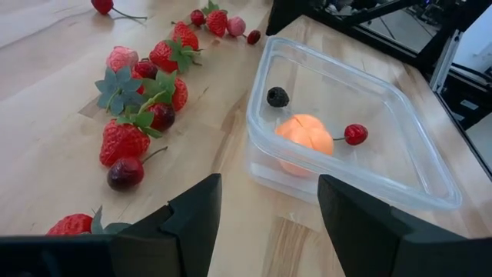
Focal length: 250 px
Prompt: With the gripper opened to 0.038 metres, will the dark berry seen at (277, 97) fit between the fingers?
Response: Yes

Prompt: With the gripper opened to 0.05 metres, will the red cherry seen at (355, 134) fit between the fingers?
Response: Yes

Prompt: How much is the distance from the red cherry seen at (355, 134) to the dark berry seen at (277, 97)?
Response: That's roughly 0.100 metres.

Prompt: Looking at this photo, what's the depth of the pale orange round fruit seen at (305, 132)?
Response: 0.208 metres.

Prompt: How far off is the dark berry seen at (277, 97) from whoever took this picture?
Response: Depth: 0.281 metres.

